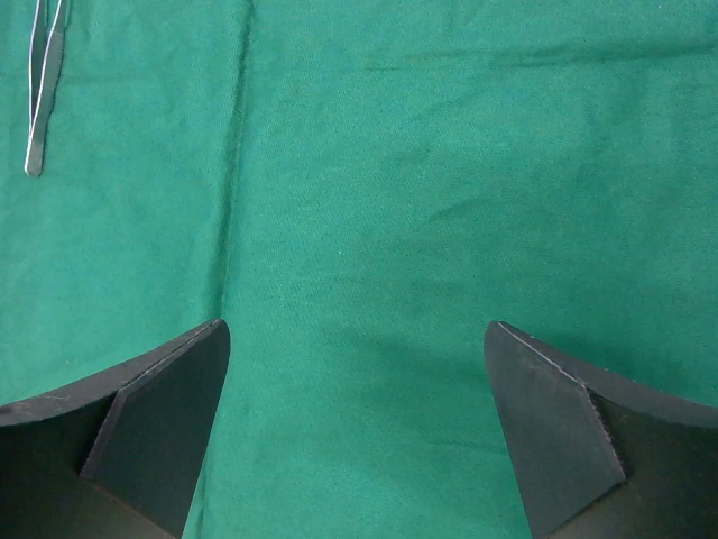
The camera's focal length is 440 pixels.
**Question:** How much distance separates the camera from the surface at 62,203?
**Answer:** Approximately 0.285 m.

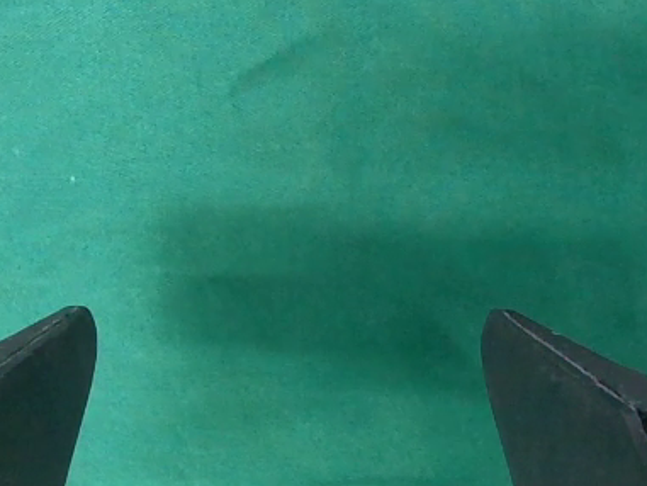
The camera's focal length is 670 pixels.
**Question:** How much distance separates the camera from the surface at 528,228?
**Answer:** Approximately 0.161 m.

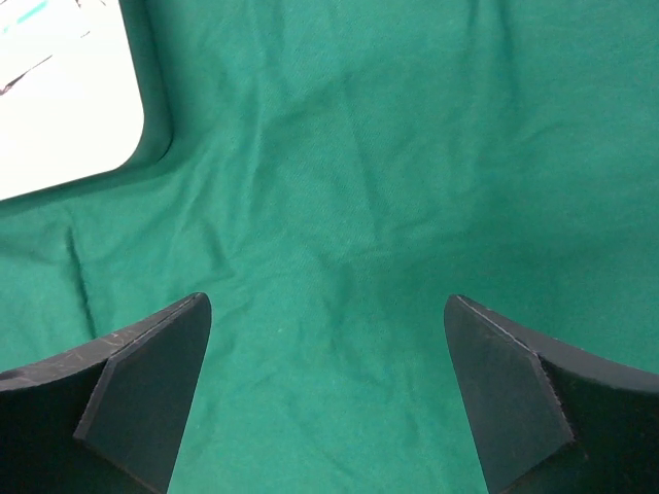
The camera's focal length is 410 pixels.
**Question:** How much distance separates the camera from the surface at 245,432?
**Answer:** Approximately 0.283 m.

